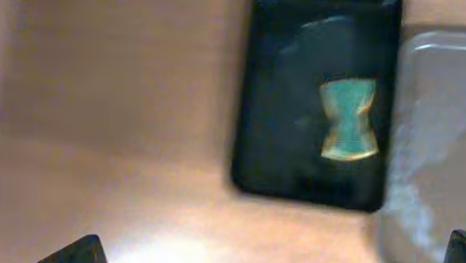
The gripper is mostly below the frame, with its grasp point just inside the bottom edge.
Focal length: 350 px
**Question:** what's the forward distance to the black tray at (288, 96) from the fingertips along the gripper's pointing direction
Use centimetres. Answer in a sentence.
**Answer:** The fingertips would draw even with the black tray at (288, 96) after a forward move of 34.8 cm.

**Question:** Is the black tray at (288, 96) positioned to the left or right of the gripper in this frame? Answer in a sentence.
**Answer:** The side of the gripper that the black tray at (288, 96) is on is the right.

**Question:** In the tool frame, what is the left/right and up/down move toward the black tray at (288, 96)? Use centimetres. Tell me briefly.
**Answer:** It's 1.2 cm to the right and 8.7 cm down.

